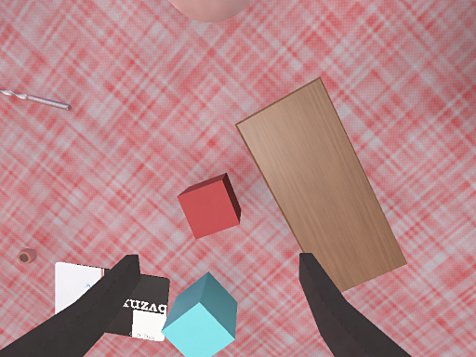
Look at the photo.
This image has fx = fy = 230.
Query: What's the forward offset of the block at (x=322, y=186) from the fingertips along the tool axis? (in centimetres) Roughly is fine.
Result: roughly 3 centimetres
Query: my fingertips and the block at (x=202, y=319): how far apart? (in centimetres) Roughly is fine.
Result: roughly 7 centimetres
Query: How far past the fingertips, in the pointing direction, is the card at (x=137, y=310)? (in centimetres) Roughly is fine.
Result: roughly 7 centimetres
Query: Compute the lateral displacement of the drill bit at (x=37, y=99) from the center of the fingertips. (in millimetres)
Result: 122 millimetres left
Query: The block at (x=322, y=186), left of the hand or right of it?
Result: right
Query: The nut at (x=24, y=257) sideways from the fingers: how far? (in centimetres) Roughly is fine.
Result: 15 centimetres left
